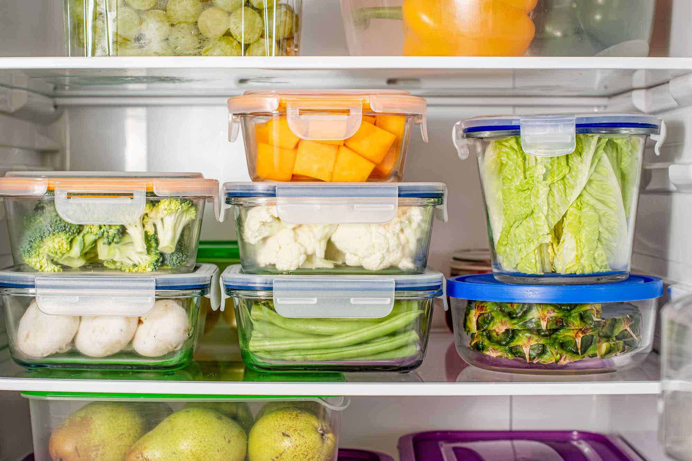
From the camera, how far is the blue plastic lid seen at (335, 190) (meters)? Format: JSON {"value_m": 0.709}
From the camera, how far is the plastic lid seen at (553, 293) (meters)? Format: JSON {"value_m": 0.701}
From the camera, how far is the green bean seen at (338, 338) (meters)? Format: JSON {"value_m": 0.718}
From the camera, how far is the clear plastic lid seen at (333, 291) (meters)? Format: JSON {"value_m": 0.705}
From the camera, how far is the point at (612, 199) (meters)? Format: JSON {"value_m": 0.713}
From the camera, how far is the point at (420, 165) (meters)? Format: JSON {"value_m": 0.926}
